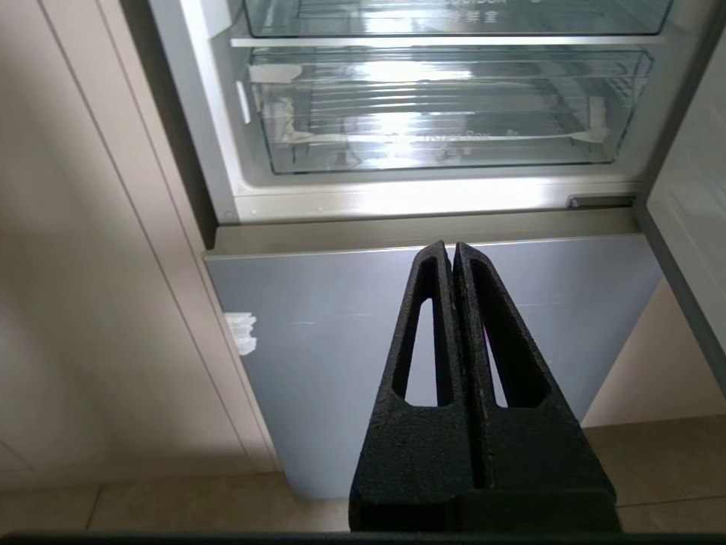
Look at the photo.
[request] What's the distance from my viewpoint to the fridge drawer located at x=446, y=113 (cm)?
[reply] 57.5
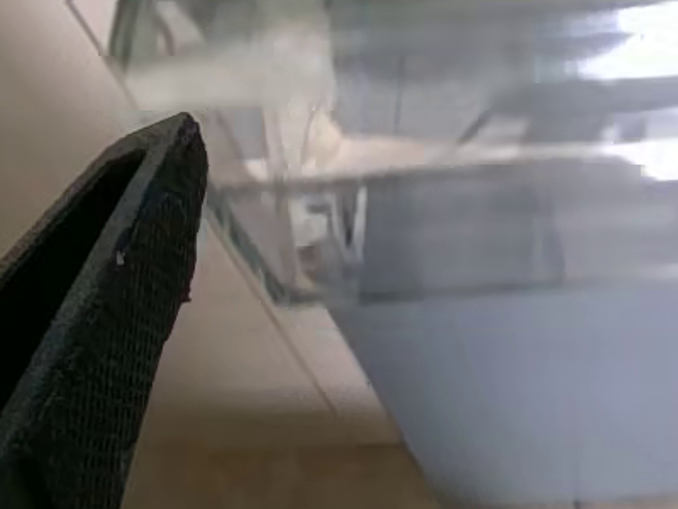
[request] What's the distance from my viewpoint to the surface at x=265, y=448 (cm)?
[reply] 127.0
